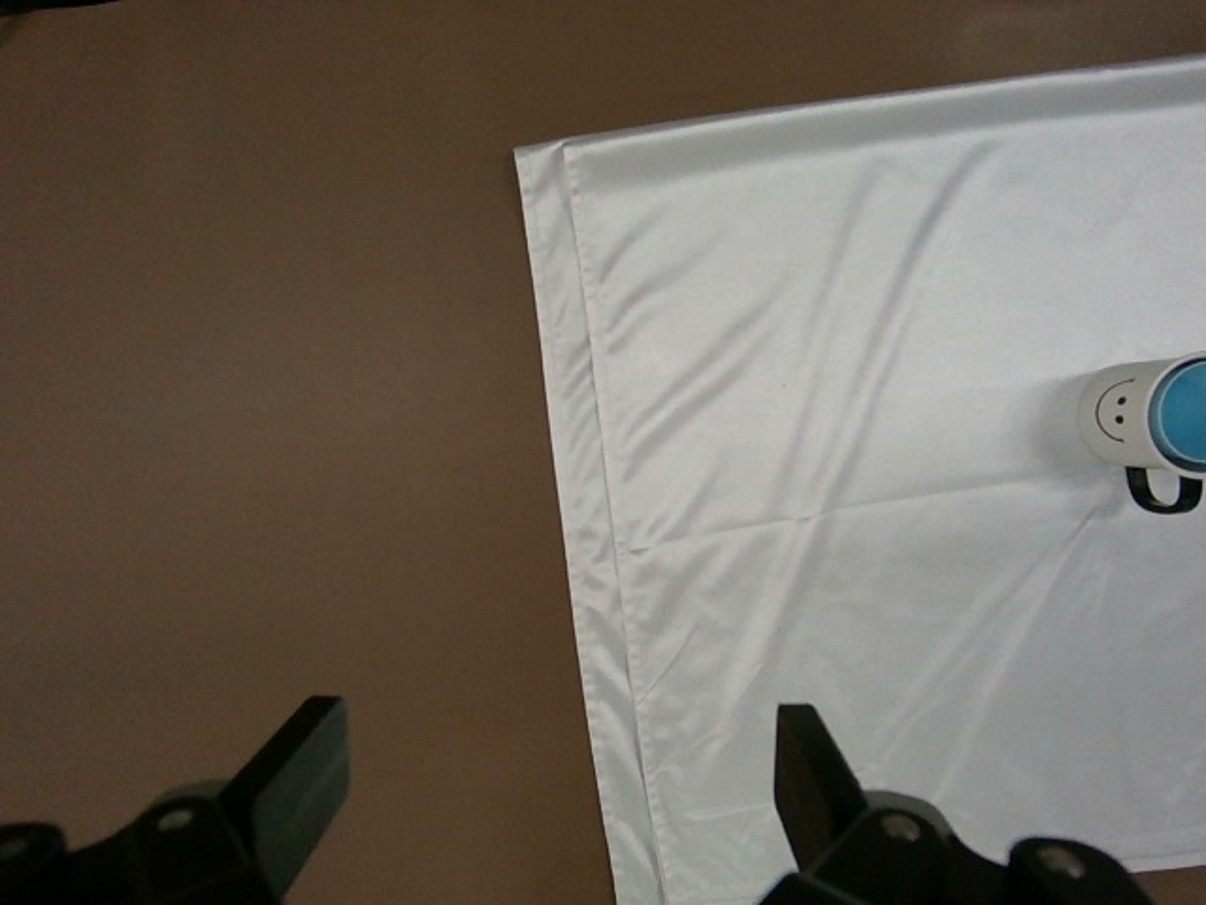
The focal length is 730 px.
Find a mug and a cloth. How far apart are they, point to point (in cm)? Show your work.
Mug: at (1140, 415), depth ≈ 54.7 cm
Cloth: at (831, 319), depth ≈ 62.1 cm
Gap in the image plane ≈ 22.9 cm
Depth gap = 62.1 − 54.7 = 7.4 cm
Distance = √(gap in the image plane² + depth gap²) = √(22.9² + 7.4²) = 24.1 cm
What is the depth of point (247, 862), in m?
0.091
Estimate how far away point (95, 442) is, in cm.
62.6
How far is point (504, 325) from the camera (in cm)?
62.3
